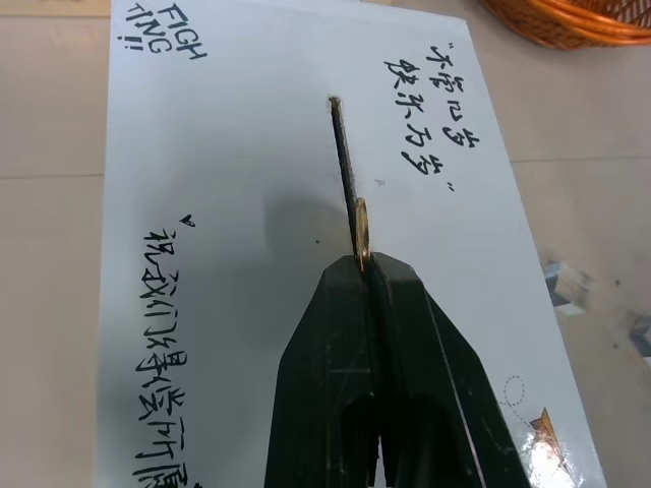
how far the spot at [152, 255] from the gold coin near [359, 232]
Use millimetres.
52 millimetres
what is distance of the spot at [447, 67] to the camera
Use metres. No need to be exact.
0.14 metres
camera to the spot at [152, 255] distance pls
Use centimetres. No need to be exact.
10 centimetres
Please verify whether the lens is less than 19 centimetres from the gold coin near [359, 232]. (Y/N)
Y
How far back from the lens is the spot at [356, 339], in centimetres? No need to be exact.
7 centimetres
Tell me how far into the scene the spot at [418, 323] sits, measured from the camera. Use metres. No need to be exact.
0.07 metres
